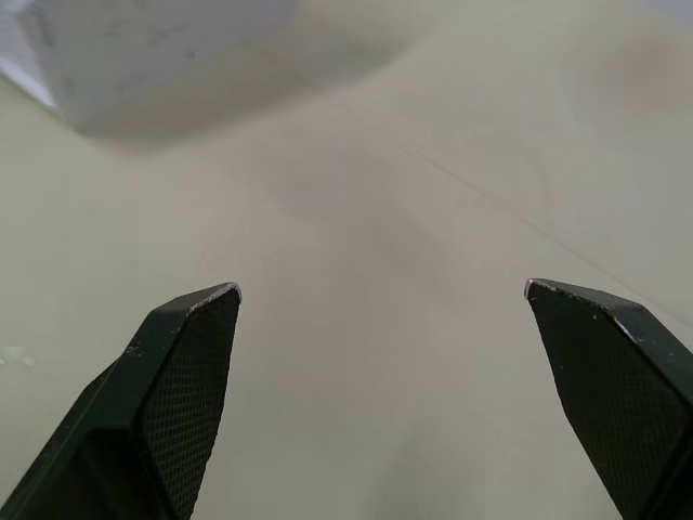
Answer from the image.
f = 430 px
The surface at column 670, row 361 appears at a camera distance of 0.06 m.
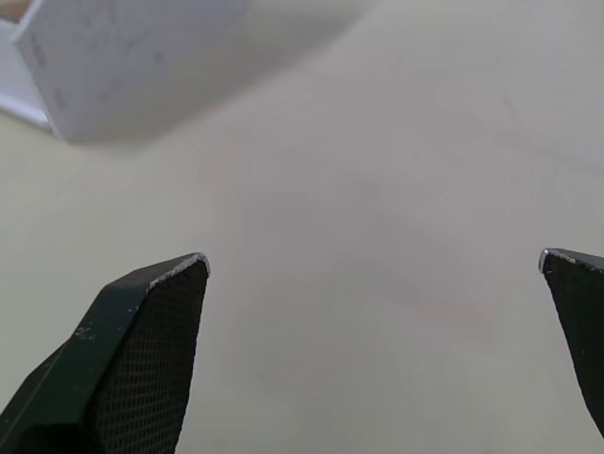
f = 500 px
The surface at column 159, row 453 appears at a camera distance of 0.07 m.
